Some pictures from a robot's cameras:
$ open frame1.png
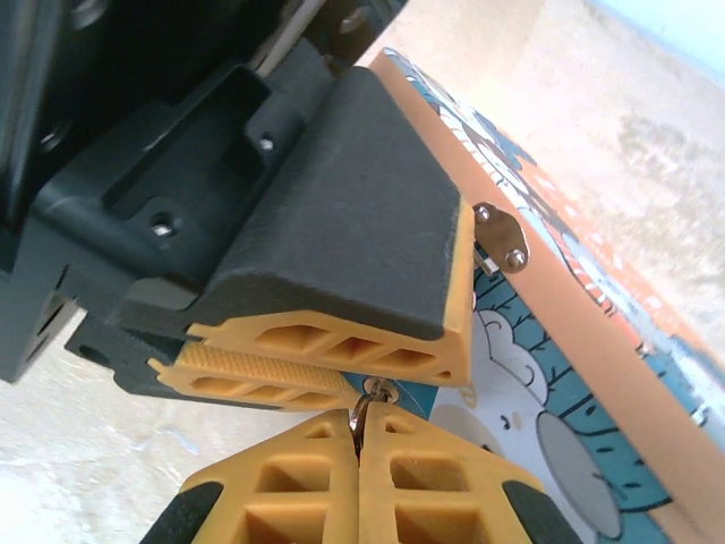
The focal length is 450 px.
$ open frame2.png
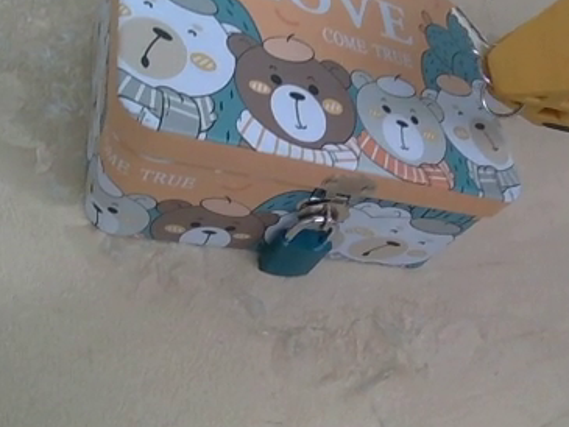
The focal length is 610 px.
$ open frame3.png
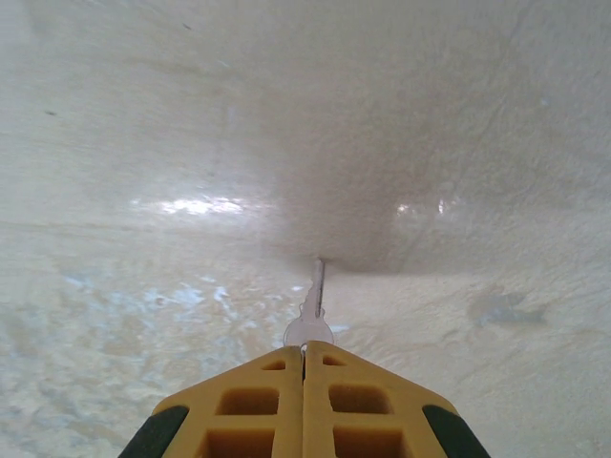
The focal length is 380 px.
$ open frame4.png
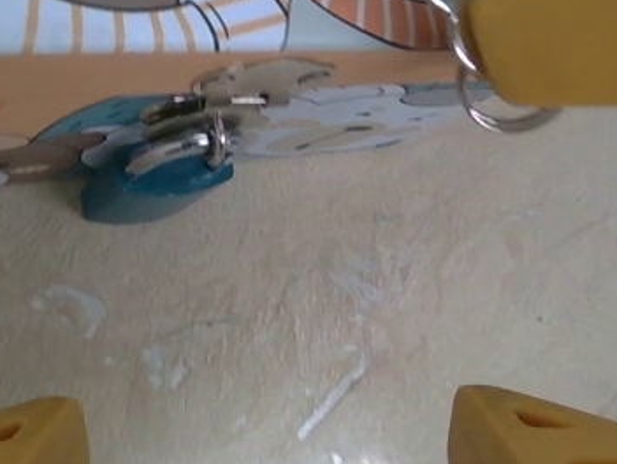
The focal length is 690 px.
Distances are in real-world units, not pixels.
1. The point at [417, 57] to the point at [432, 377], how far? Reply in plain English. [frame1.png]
I get 14.6 inches.
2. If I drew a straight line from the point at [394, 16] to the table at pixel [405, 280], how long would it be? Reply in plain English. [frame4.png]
It comes to 3.8 inches.
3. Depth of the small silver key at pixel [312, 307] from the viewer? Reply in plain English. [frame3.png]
Estimated at 4.7 inches.
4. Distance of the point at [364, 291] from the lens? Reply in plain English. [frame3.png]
The depth is 4.5 inches.
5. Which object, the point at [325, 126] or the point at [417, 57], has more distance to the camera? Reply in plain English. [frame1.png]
Farther: the point at [417, 57]
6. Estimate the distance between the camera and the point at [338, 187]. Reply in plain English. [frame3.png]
The point at [338, 187] sits about 3.9 inches away.
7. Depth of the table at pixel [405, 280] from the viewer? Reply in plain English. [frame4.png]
About 7.3 inches from the camera.
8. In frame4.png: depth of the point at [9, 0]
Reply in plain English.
2.7 inches or so.
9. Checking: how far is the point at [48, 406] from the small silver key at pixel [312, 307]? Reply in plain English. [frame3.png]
Close to 5.7 inches.
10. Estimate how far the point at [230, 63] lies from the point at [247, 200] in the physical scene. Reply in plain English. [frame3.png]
My estimate is 1.4 inches.
